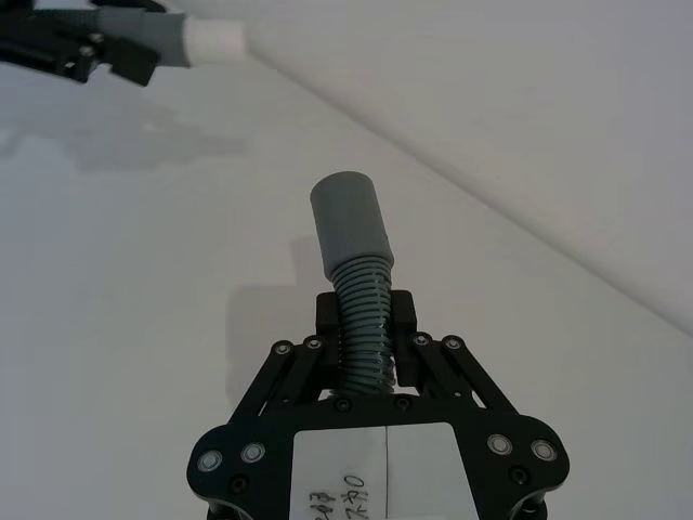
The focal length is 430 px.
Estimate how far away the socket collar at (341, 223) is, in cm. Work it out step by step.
Real size ~ 2.7 cm
Edges: (317, 229), (381, 216)
Size in pixels = sqrt((381 - 317)**2 + (229 - 216)**2) = 65 px
Depth = focal length * real size / size in pixels = 430 * 2.7 / 65 = 17.9 cm
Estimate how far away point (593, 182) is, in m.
0.33
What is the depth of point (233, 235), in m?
0.28
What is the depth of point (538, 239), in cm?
34.4
